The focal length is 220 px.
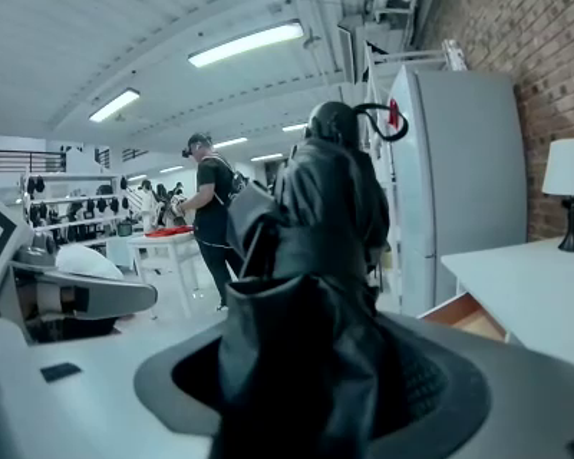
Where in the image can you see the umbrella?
[312,309]

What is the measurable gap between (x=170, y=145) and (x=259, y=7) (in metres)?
3.198

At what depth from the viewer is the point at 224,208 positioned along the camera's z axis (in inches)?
66.83

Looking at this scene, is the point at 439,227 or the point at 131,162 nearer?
the point at 439,227

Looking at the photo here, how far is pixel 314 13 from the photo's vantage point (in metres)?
1.630

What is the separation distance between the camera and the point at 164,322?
191.8 centimetres

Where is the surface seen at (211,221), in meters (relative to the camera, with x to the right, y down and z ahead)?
(-0.600, -0.056, 1.700)

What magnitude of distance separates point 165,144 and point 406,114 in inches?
178.38

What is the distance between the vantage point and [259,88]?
10.706 ft

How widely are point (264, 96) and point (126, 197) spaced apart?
336.0 centimetres

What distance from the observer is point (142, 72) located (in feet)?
7.290

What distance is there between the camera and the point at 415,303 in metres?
1.054

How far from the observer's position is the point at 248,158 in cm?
385.2

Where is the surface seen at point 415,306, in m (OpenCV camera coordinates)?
(0.689, 0.439, 1.048)

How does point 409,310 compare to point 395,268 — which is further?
point 395,268

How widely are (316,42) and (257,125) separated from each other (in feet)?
6.898

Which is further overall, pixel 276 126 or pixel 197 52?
pixel 276 126

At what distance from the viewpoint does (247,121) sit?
364.2 centimetres
